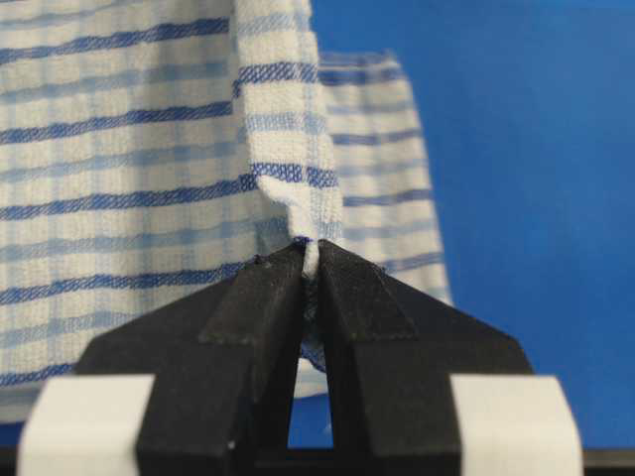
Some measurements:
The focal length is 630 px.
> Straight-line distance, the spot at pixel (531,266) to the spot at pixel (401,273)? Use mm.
roughly 60 millimetres
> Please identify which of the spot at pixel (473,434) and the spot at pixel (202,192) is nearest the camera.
the spot at pixel (473,434)
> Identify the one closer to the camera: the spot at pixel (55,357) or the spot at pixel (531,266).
the spot at pixel (55,357)
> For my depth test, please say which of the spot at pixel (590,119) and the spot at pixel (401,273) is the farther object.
the spot at pixel (590,119)
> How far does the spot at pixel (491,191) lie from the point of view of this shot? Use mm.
roughly 263 millimetres
